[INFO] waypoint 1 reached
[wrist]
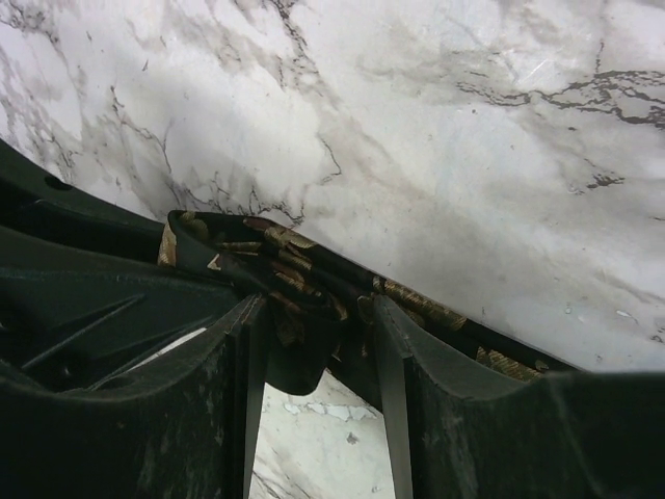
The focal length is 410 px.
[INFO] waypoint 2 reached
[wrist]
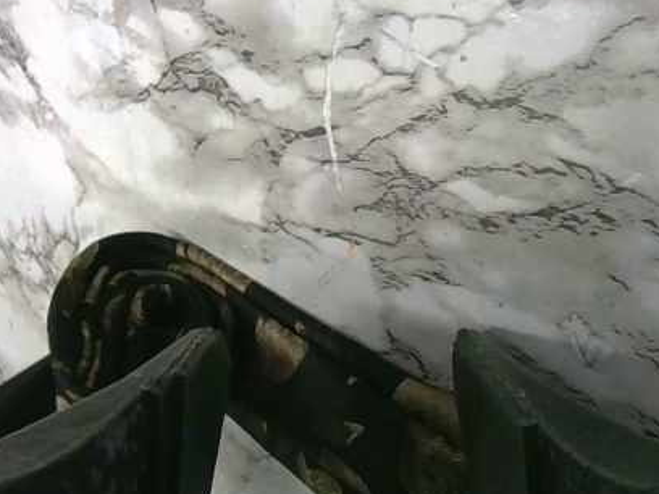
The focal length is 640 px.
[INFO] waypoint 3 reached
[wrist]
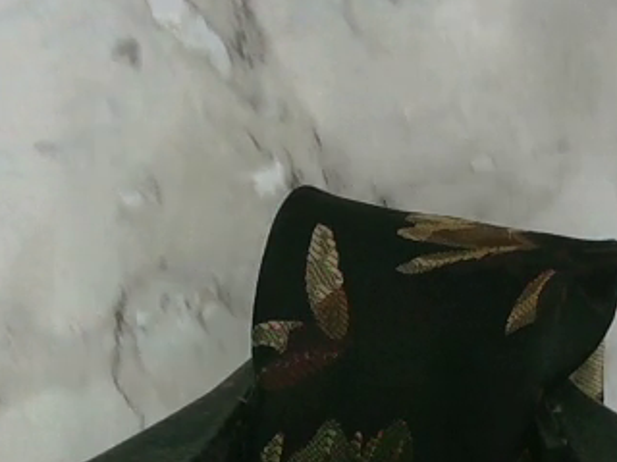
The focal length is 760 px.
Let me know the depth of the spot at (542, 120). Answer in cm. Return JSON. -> {"value_cm": 15.1}
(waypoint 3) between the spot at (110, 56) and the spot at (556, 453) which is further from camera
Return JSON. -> {"value": "spot at (110, 56)"}
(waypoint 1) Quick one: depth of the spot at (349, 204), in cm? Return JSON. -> {"value_cm": 15.3}
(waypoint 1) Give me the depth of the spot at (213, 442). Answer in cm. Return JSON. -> {"value_cm": 8.5}
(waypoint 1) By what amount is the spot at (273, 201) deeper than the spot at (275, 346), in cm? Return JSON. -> {"value_cm": 2.5}
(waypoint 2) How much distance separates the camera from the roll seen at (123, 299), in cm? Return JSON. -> {"value_cm": 20.2}
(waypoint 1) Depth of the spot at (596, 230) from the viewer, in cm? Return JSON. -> {"value_cm": 10.9}
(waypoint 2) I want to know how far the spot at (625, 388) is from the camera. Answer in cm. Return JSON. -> {"value_cm": 12.5}
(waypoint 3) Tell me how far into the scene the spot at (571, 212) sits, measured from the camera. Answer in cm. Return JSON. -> {"value_cm": 15.1}
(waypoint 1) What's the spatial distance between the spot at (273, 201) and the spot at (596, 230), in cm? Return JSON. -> {"value_cm": 11.8}
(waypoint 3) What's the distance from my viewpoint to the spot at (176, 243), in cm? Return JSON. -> {"value_cm": 16.0}
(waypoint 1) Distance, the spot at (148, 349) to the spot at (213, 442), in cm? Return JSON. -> {"value_cm": 9.0}
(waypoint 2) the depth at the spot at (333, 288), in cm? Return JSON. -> {"value_cm": 17.8}
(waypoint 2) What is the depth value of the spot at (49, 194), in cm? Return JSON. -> {"value_cm": 28.7}
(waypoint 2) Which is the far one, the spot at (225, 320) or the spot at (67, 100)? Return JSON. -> {"value": "spot at (67, 100)"}
